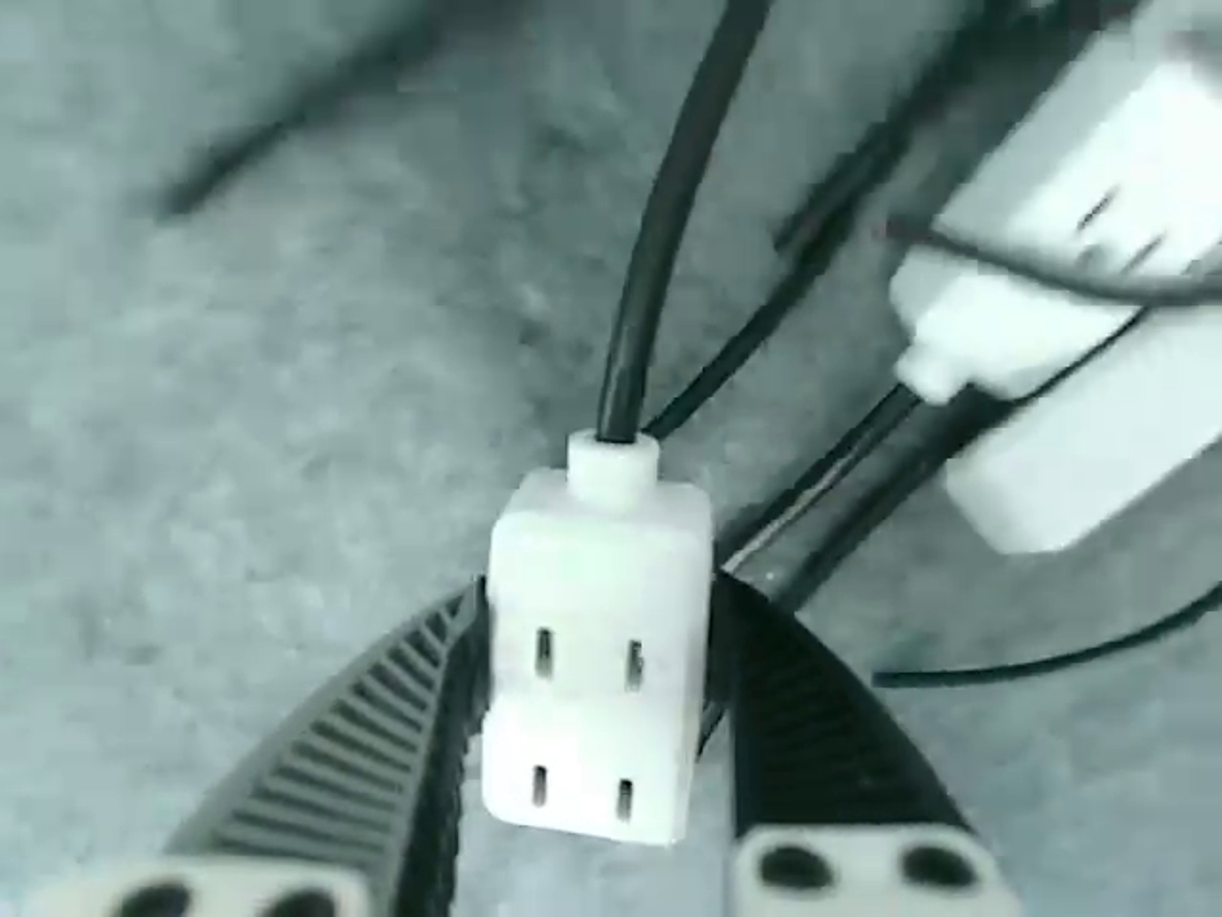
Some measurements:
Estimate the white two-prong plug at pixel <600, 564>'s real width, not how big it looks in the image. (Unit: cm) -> about 2.8 cm
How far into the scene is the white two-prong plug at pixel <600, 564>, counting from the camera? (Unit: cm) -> about 11.1 cm
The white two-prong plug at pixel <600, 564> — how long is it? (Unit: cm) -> about 5.5 cm
